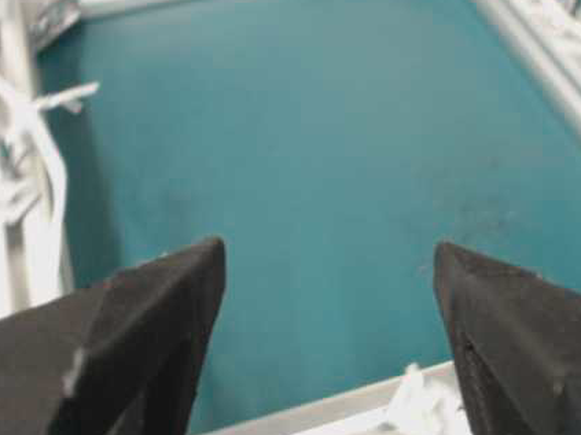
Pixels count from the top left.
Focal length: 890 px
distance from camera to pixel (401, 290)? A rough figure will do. 359 mm
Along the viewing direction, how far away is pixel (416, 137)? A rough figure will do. 422 mm
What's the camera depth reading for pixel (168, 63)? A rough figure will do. 477 mm
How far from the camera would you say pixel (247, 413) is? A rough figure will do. 325 mm
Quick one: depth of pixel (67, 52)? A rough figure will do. 490 mm
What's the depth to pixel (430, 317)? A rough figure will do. 348 mm
